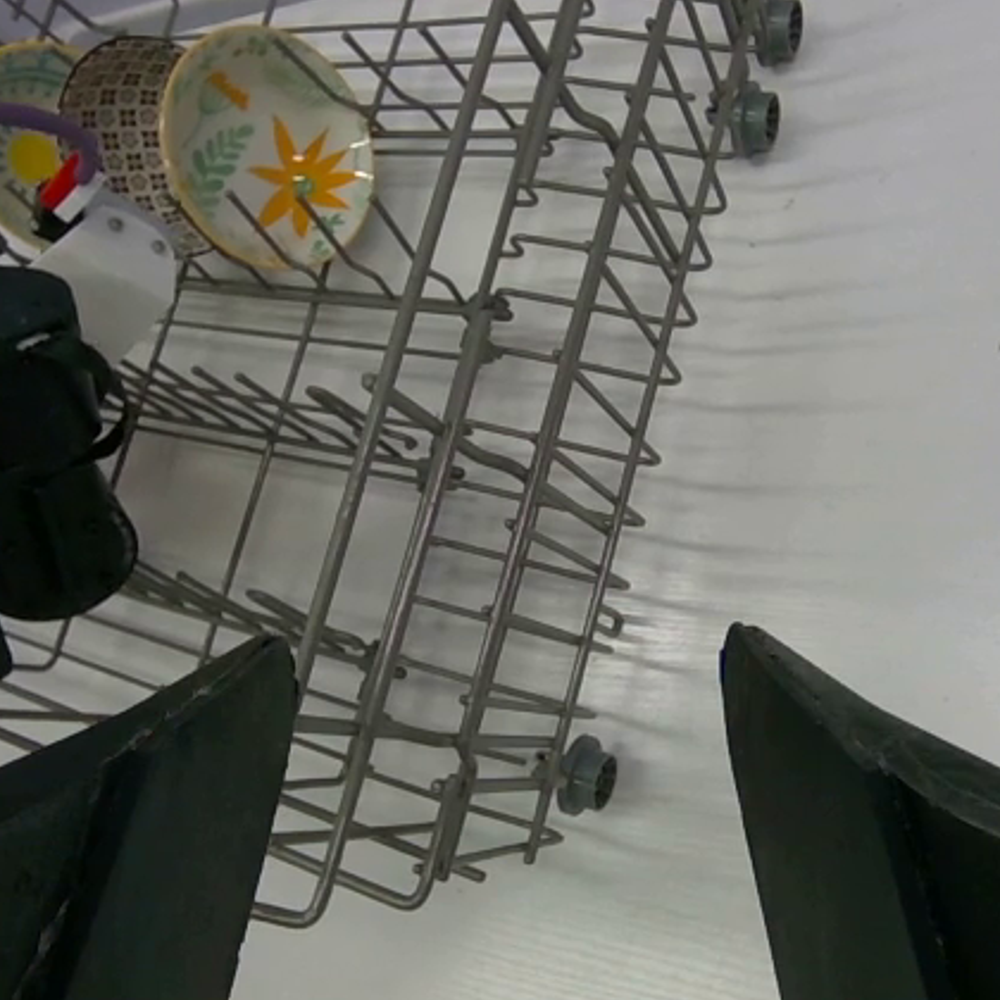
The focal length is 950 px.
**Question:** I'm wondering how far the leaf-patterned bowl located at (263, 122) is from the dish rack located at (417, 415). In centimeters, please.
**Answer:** Roughly 34.6 cm.

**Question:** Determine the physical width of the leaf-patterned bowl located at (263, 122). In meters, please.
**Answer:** Around 0.113 m, I'd say.

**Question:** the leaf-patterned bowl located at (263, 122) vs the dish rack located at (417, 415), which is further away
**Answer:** The leaf-patterned bowl is farther.

